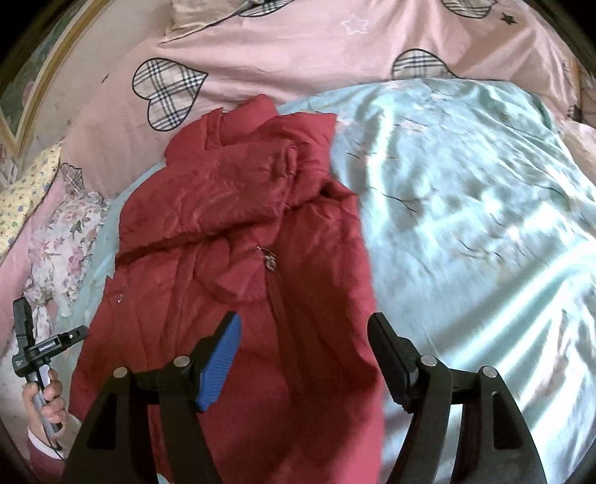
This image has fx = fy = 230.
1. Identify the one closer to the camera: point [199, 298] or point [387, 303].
Point [387, 303]
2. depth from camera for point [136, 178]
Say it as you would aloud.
Fifty-four centimetres
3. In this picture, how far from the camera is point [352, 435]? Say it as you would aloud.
Nine centimetres
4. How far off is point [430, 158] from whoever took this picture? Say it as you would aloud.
Twenty-six centimetres
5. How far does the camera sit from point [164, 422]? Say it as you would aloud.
Four centimetres
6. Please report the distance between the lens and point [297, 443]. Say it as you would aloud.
Eleven centimetres
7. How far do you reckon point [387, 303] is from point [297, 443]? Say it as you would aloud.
Thirteen centimetres
